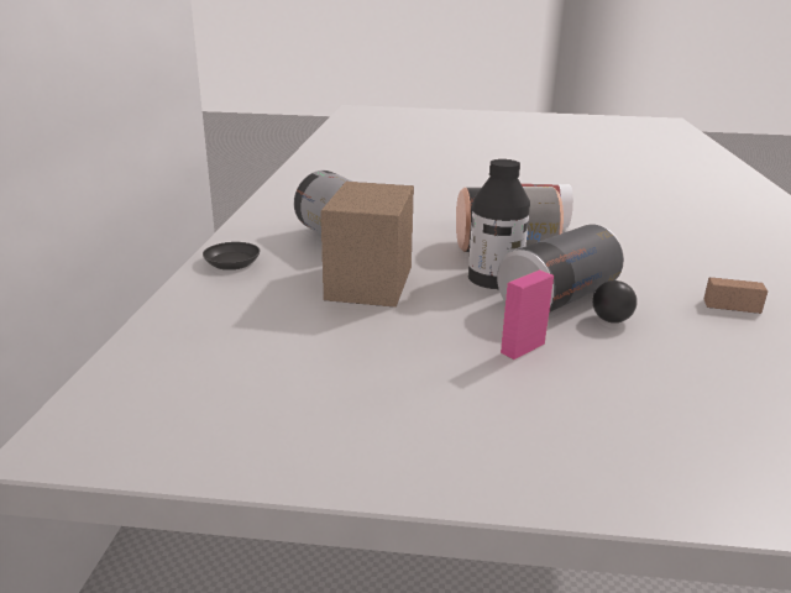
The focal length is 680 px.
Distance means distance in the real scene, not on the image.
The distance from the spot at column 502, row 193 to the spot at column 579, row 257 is 3.8 inches.
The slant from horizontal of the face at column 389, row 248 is 90 degrees.
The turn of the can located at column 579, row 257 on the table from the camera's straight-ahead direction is 48 degrees.
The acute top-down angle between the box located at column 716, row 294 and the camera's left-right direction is 13 degrees.
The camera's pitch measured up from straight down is 64 degrees.
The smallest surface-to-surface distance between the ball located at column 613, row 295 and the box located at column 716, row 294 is 3.5 inches.
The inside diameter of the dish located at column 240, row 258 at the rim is 2.3 inches.
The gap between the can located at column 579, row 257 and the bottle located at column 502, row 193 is 0.5 inches.
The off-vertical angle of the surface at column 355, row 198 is 90 degrees.
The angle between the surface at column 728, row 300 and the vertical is 0 degrees.
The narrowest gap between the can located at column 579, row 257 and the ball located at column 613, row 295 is 0.3 inches.
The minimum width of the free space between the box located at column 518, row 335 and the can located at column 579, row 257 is 0.9 inches.
